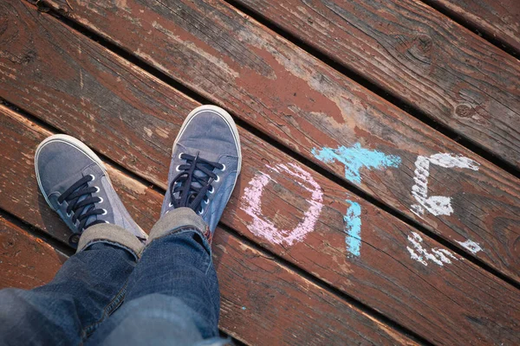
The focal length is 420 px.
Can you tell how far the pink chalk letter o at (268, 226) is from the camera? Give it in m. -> 0.58 m.
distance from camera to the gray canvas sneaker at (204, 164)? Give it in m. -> 0.60 m.
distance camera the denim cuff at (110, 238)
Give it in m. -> 0.53 m.
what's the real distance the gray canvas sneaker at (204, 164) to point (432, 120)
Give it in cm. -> 33 cm.
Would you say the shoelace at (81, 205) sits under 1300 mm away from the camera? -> Yep.
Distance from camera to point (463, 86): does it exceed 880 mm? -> Nope.
